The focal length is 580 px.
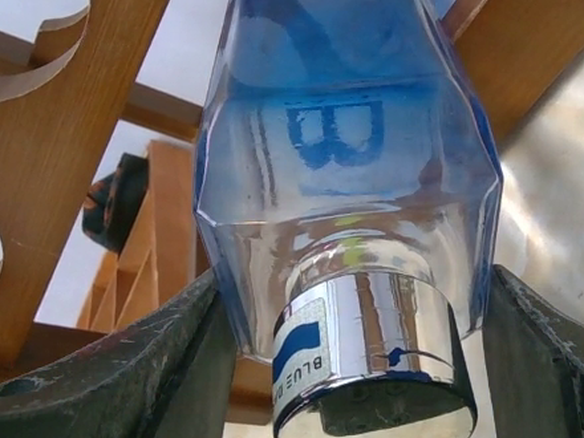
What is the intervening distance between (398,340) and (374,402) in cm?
1.1

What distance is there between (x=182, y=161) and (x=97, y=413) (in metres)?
0.475

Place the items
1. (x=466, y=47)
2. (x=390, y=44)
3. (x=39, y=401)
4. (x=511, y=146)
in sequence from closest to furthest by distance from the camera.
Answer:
(x=39, y=401) < (x=390, y=44) < (x=466, y=47) < (x=511, y=146)

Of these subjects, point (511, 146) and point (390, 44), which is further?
point (511, 146)

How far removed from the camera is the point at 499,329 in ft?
0.410

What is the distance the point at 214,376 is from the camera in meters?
0.118

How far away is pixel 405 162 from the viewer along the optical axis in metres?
0.110

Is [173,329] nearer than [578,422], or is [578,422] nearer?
[578,422]

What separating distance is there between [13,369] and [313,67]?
7.27 inches

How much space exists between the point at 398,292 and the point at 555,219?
89 mm

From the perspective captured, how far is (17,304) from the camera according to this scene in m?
0.215

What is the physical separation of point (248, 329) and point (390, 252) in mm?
37

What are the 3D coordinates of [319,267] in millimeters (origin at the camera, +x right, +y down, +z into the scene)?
(5, 9, 106)

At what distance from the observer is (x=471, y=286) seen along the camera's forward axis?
0.385 ft

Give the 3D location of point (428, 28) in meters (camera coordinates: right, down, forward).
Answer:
(0.032, -0.045, 0.132)

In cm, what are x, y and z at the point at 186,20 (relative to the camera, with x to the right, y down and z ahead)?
(-9.0, -17.4, 51.5)

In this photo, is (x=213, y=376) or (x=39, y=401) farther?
(x=213, y=376)

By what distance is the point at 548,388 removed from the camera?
91 millimetres

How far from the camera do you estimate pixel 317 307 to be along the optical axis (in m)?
0.100

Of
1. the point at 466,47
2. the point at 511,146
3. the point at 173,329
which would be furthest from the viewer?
the point at 511,146

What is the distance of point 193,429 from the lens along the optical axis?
0.349 feet

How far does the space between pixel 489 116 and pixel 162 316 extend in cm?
12.0

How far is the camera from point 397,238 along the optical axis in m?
0.107
